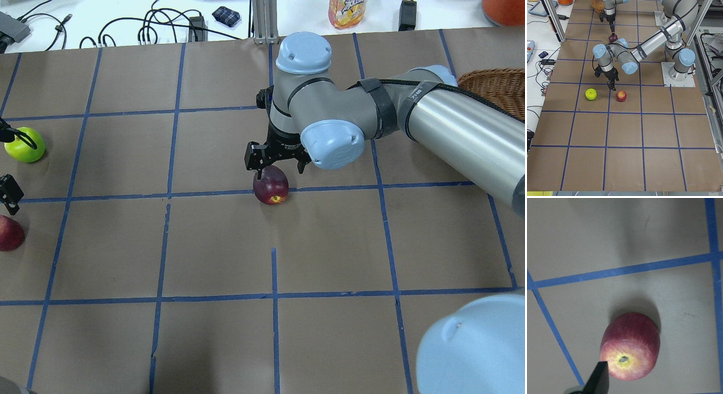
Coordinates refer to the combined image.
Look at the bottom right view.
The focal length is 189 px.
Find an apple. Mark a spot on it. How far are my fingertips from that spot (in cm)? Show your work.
Where the fingertips would meet: pixel (664, 364), depth ≈ 16.0 cm
Apple: pixel (630, 347), depth ≈ 20.7 cm
Forward = object depth − fingertip depth = 20.7 − 16.0 = 4.7 cm
Right of the fingertips ≈ -3.4 cm
Down from the fingertips ≈ -0.2 cm
Distance = √(forward² + right² + down²) = √(4.7² + (-3.4)² + (-0.2)²) = 5.8 cm
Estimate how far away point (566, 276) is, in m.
0.23
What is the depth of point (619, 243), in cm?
21.3
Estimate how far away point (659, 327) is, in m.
0.26
